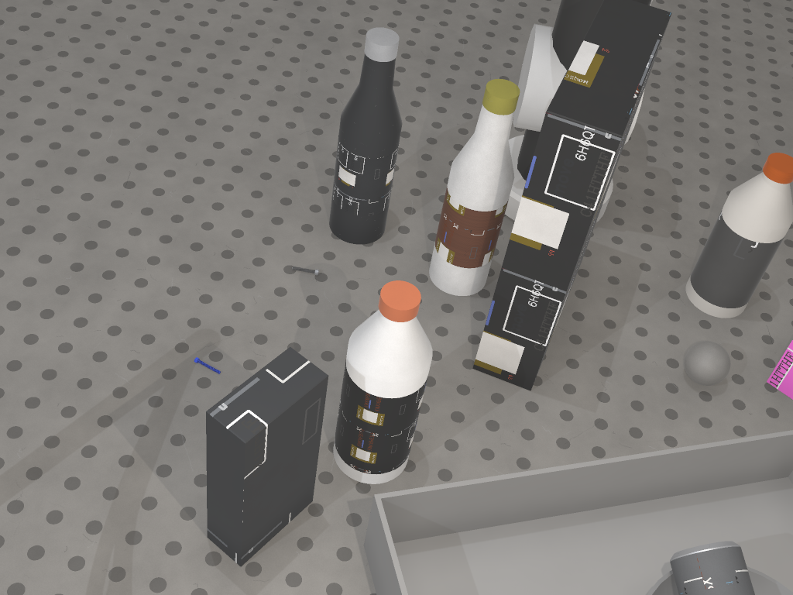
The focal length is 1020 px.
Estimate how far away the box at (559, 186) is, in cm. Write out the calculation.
Physical size ~ 6.1 cm
Opposite edges: (528, 175), (602, 202)
Size in pixels = sqrt((602 - 528)**2 + (202 - 175)**2) = 79 px
Distance from the camera = focal length * physical size / size in pixels = 1020 * 6.1 / 79 = 78.8 cm
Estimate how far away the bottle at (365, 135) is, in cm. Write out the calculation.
Physical size ~ 5.8 cm
Opposite edges: (339, 131), (398, 140)
Size in pixels = sqrt((398 - 339)**2 + (140 - 131)**2) = 60 px
Distance from the camera = focal length * physical size / size in pixels = 1020 * 5.8 / 60 = 98.6 cm
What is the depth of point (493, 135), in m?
0.905
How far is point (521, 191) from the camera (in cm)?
110.4
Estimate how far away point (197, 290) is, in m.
0.991
